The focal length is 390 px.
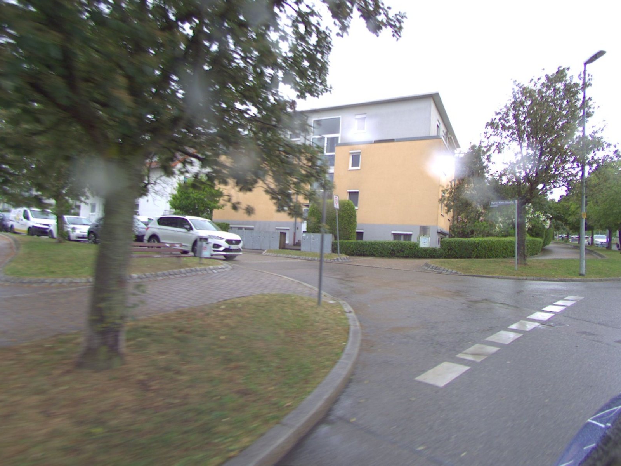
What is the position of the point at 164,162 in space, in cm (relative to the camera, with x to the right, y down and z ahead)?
(-194, -89, 501)

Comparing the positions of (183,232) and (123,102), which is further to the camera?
(183,232)

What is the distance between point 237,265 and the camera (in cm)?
1225

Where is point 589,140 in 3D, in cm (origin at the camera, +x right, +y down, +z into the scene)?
(908, -292, 1304)

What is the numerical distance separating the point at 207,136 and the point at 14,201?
224 centimetres

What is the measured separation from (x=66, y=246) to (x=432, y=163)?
68.2ft

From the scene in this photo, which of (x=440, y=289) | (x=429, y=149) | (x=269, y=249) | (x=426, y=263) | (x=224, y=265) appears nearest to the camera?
(x=440, y=289)

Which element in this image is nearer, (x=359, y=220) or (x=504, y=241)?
(x=504, y=241)

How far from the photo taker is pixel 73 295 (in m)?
6.90

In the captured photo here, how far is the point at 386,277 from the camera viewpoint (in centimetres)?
1203

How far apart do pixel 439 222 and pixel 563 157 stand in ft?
34.5

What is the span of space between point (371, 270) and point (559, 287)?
5437mm

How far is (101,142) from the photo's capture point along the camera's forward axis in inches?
142

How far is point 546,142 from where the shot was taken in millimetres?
15157

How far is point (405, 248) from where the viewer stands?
21618 mm

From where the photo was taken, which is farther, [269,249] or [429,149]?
[429,149]

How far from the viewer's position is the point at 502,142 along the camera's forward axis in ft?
47.9

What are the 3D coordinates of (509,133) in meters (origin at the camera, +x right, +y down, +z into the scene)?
(7.63, -3.70, 15.21)

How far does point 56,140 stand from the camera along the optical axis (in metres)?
4.00

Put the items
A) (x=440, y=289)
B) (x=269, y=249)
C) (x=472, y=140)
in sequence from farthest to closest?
(x=269, y=249) > (x=472, y=140) > (x=440, y=289)

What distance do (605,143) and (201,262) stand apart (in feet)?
47.4

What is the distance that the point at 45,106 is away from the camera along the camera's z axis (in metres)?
3.39

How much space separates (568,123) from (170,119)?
14.8 meters
